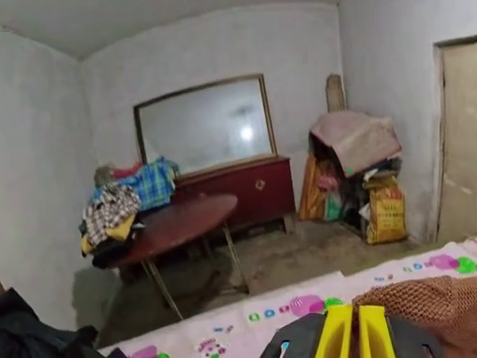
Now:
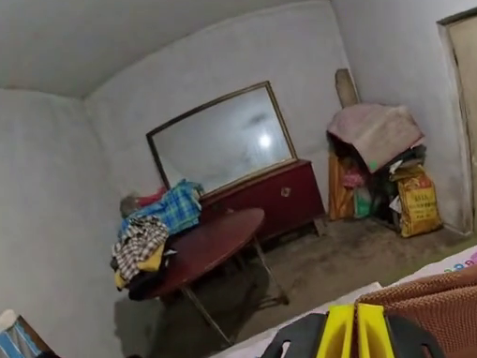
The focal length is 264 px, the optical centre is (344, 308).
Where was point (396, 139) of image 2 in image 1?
[375, 148]
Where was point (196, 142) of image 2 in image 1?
[181, 123]
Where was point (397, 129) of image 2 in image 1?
[378, 140]
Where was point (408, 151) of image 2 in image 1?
[384, 161]
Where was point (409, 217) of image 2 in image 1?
[377, 225]
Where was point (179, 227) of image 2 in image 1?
[150, 203]
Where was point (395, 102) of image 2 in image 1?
[379, 113]
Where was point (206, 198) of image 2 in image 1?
[181, 179]
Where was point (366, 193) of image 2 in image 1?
[338, 197]
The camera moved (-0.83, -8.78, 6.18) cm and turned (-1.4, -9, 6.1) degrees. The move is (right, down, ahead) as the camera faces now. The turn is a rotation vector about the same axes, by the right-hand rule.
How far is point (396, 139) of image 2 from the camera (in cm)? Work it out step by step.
In image 1: (375, 148)
Lens distortion: too large to triangulate
Depth by eye ≈ 228.5 cm
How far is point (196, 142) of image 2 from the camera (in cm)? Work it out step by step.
In image 1: (181, 123)
Lens distortion: too large to triangulate
Depth by eye ≈ 276.2 cm
